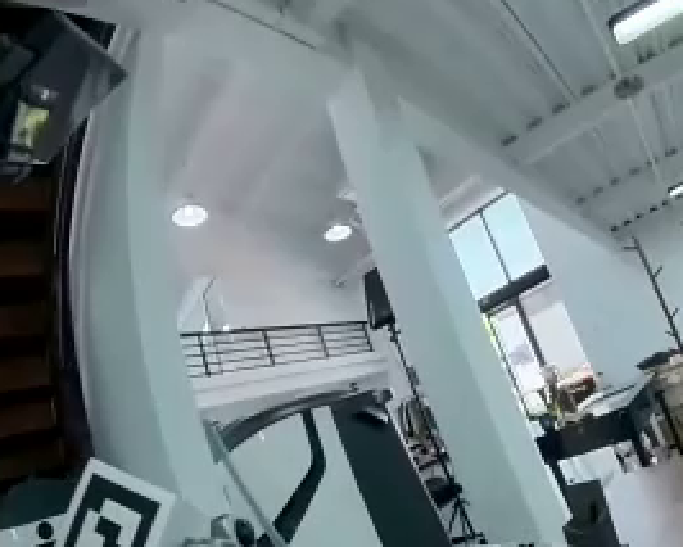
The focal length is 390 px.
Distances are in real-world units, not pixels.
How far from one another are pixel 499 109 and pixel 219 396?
215.65 inches

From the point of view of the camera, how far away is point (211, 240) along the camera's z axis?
6.664 meters

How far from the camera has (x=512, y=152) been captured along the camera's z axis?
9.102 ft

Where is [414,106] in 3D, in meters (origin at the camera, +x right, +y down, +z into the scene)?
(0.331, -0.889, 2.055)

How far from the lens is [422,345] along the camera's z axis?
1360 millimetres

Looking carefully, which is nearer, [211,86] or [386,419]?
[386,419]

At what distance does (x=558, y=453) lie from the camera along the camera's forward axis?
55.62 inches

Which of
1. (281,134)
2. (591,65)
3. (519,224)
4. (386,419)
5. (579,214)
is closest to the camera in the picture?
(386,419)

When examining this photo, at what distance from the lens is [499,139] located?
2.754 m

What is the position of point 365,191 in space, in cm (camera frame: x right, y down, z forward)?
(8.8, -32.9, 163.4)

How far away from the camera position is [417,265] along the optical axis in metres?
1.393

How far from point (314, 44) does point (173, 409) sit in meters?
1.446

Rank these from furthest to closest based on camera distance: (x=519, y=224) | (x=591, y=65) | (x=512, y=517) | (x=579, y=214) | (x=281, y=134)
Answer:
1. (x=519, y=224)
2. (x=281, y=134)
3. (x=579, y=214)
4. (x=591, y=65)
5. (x=512, y=517)

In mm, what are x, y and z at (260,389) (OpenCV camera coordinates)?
(-1370, 1795, 6503)

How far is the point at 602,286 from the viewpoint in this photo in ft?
15.590

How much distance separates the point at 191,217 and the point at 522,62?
4939 millimetres

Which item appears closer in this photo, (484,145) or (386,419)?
(386,419)

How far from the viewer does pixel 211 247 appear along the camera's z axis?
6.817m

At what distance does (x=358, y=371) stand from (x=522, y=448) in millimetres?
6531

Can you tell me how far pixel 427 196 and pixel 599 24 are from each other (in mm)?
1427

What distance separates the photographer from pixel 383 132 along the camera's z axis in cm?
160.5

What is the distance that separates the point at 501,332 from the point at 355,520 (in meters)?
5.551

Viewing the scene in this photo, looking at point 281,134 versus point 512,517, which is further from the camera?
point 281,134
